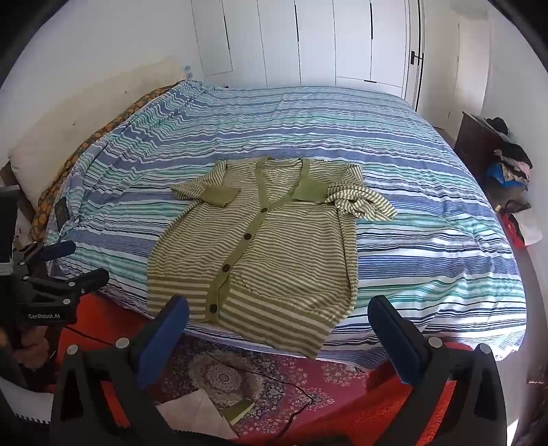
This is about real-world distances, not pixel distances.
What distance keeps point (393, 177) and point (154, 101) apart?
1.394 m

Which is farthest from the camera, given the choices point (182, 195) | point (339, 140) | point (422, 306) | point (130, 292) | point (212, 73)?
point (212, 73)

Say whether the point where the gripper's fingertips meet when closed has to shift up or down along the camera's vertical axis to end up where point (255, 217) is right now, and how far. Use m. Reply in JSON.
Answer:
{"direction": "up", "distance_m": 0.076}

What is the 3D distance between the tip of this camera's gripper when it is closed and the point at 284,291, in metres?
0.210

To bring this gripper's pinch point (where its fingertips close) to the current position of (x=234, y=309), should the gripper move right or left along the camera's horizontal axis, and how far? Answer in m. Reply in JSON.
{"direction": "left", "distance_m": 0.071}

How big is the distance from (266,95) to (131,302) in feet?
4.702

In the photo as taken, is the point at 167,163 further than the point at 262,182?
Yes

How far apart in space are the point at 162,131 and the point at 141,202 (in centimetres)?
59.3

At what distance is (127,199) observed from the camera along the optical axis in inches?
23.24

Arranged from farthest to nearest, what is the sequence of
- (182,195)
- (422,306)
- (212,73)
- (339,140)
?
(212,73) → (339,140) → (182,195) → (422,306)

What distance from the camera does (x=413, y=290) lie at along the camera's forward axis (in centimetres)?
29.7

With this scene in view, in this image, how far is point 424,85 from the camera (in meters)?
1.620

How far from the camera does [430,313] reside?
10.33 inches

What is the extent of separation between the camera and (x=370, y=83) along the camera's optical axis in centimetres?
173.0

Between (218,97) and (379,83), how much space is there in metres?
1.765

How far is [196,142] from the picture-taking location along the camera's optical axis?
799 millimetres

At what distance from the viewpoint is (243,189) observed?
1.758 feet

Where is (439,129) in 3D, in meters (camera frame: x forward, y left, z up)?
(2.053, -2.334, 1.521)

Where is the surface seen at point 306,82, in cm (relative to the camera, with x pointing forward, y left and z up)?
(189.7, -32.8, 172.1)

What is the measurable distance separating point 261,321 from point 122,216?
1.774 feet

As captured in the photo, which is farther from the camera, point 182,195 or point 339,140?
point 339,140

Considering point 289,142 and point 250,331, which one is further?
point 289,142

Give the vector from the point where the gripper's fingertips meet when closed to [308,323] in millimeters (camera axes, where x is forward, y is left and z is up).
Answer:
(167, -47, -94)

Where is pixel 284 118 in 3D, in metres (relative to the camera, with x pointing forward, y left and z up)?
(0.860, -0.035, 0.533)

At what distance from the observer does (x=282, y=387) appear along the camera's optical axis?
0.604 meters

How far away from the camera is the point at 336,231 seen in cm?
40.6

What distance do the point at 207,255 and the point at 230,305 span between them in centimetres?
11.6
